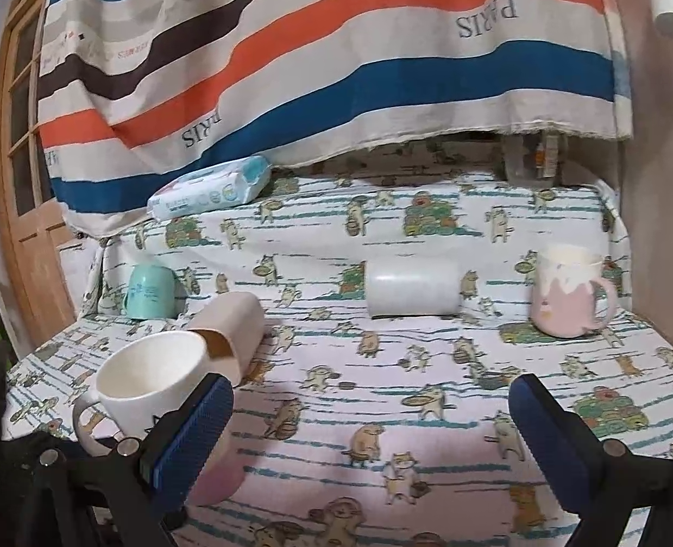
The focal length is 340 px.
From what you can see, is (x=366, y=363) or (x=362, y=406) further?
(x=366, y=363)

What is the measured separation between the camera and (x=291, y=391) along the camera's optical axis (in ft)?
0.981

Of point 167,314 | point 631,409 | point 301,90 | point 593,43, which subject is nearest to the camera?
point 631,409

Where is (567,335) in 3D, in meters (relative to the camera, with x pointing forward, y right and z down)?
(0.302, 0.255, 0.069)

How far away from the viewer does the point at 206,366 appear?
7.25 inches

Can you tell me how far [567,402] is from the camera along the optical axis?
8.66 inches

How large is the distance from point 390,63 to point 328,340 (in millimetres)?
346

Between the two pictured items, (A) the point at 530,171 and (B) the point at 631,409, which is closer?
(B) the point at 631,409

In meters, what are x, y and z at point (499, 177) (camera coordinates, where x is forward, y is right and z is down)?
(0.470, 0.256, -0.155)

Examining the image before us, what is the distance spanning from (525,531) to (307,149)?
530 mm

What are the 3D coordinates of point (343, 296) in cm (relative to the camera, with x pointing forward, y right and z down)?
(49.7, 1.0, 3.4)

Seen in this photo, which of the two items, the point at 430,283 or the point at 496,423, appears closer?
the point at 496,423

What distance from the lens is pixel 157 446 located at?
0.069 metres

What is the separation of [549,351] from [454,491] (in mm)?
203

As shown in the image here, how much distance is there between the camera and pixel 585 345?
0.285m

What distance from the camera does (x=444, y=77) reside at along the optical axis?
37.0cm

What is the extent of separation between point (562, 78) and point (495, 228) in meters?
0.227

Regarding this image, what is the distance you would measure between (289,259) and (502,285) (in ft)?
1.036

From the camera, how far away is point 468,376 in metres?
0.282

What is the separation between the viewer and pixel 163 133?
0.529 m

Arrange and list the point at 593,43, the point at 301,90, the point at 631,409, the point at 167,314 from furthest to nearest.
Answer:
the point at 167,314, the point at 301,90, the point at 593,43, the point at 631,409

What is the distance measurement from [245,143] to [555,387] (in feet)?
1.861

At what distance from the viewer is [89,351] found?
0.414 metres
